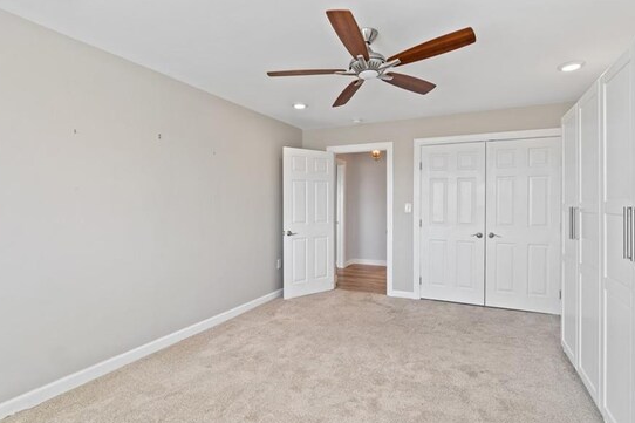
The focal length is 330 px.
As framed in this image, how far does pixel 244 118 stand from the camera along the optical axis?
396 centimetres

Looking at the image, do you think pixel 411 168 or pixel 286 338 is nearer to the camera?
pixel 286 338

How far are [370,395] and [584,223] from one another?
1764mm

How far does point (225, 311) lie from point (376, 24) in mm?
3119

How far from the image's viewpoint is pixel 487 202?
13.0 ft

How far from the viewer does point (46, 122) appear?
2.26 meters

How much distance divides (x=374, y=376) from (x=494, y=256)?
2443 millimetres

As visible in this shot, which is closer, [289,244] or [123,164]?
[123,164]

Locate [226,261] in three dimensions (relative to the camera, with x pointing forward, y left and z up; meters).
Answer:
(3.72, 0.99, -0.56)

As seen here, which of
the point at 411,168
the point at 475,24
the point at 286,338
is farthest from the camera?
the point at 411,168

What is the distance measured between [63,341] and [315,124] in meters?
3.63

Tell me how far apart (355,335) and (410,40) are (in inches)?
101

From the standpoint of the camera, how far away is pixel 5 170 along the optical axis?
2074mm

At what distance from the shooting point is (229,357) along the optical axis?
108 inches

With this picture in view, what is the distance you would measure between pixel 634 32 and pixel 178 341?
427cm

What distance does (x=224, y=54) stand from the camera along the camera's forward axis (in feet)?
8.53

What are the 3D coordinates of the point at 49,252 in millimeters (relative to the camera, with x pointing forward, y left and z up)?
(2282, 1736, -267)

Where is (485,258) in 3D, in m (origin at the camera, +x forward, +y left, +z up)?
(3.99, -2.10, -0.58)

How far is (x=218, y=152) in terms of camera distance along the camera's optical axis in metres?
3.60

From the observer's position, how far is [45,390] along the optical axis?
2244 millimetres

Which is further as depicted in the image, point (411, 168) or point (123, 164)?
point (411, 168)

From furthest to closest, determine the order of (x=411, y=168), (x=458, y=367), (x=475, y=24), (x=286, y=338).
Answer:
(x=411, y=168) > (x=286, y=338) > (x=458, y=367) > (x=475, y=24)

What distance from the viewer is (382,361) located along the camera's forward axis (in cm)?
261
